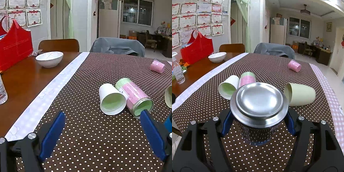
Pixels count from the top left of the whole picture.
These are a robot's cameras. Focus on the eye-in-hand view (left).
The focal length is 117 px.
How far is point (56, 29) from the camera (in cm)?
212.3
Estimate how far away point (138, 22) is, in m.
4.407
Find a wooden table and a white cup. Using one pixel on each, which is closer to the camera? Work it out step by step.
Wooden table: pixel (24, 86), depth ≈ 42.1 cm
White cup: pixel (112, 99), depth ≈ 31.7 cm
Compare the depths: 31.7 < 42.1
Closer to the camera: white cup
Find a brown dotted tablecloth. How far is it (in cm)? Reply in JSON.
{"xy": [101, 144], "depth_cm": 23.6}
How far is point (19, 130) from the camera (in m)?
0.236
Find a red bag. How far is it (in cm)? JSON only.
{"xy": [12, 47], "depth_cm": 60.0}
